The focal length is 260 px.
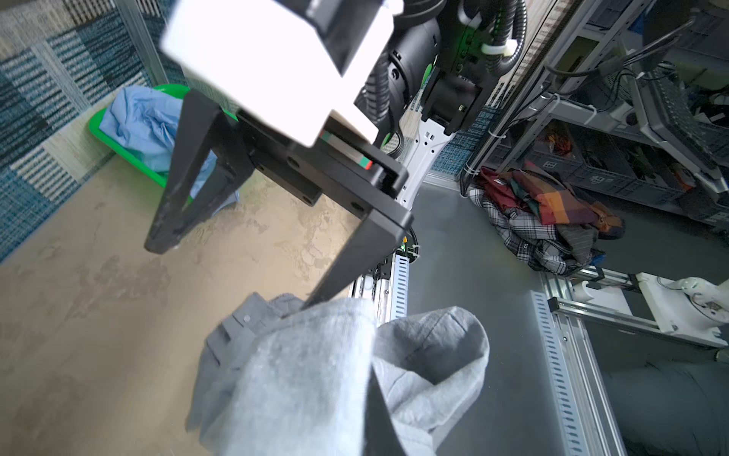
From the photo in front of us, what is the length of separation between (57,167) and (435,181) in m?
1.007

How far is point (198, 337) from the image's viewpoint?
1.654 feet

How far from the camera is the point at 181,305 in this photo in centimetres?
53.1

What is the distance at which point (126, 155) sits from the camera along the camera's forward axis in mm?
592

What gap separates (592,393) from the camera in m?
0.556

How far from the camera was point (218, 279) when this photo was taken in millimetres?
572

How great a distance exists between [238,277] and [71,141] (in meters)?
0.525

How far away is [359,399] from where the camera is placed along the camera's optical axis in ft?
0.208

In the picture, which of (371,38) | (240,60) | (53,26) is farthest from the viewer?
(53,26)

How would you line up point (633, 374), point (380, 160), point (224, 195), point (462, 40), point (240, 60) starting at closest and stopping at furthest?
point (240, 60)
point (380, 160)
point (224, 195)
point (462, 40)
point (633, 374)

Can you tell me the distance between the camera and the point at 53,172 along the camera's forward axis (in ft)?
1.968

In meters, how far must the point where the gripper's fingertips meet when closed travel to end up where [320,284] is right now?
0.041

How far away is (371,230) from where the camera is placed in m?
0.120

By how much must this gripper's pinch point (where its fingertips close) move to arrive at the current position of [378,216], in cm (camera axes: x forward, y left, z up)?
(2.7, -1.4, 5.3)

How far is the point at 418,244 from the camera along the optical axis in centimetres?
70.3

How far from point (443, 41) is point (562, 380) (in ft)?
2.326

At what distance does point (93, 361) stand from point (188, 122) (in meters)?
0.580

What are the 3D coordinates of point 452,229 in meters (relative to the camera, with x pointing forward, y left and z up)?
(0.747, -0.301, -0.025)

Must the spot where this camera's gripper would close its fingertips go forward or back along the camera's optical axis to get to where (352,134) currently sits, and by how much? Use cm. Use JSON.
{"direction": "forward", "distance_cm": 3.8}

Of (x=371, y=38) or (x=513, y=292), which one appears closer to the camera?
(x=371, y=38)

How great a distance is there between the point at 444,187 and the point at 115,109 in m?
0.935

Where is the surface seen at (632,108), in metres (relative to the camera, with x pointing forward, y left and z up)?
(0.555, -0.619, 0.226)

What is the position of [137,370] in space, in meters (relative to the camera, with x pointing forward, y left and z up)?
(0.461, 0.384, -0.255)

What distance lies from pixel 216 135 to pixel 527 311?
0.764 metres

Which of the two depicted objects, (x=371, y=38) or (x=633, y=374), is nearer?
(x=371, y=38)

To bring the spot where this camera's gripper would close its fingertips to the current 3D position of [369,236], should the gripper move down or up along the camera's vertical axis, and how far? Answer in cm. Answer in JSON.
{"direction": "up", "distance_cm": 4.4}

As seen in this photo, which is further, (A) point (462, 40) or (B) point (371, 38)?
(A) point (462, 40)
